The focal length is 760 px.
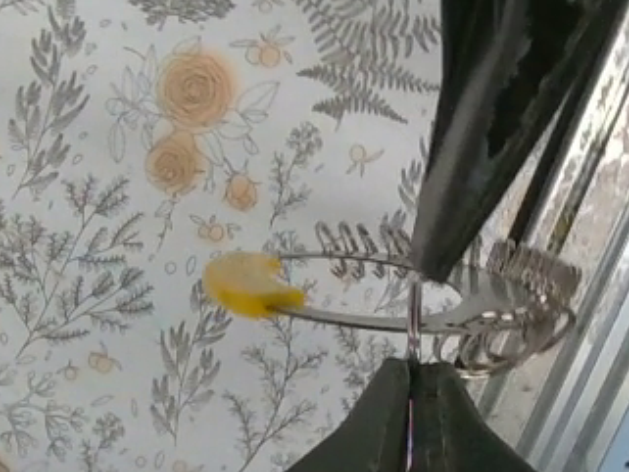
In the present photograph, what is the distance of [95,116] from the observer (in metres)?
0.424

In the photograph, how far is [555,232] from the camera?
1.297ft

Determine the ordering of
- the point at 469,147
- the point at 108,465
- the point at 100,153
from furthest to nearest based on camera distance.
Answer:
the point at 108,465
the point at 100,153
the point at 469,147

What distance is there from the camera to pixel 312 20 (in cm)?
39.9

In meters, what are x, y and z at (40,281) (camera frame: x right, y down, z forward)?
(-0.149, 0.026, 0.442)

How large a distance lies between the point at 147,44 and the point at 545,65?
1.181 feet

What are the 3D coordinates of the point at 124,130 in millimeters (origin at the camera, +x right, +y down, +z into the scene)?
(-98, -55, 422)

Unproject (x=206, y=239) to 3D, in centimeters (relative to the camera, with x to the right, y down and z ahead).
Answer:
(-5.7, 0.3, 42.5)

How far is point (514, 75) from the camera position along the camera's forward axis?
0.082 meters

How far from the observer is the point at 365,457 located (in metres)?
0.091

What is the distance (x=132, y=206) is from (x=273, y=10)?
12.8cm

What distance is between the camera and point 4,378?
45.5cm

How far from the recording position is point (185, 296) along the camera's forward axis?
0.431m

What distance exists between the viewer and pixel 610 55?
0.379 m

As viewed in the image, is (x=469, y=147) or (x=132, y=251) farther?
(x=132, y=251)

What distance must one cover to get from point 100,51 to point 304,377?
20.3 centimetres

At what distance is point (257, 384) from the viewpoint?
43.3 centimetres

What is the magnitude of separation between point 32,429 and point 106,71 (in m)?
0.208

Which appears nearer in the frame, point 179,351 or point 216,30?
point 216,30

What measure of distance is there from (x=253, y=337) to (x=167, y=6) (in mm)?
179

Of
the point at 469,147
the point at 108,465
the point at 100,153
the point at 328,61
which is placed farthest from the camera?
the point at 108,465

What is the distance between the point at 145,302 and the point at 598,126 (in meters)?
0.262

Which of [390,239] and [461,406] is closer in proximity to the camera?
[461,406]
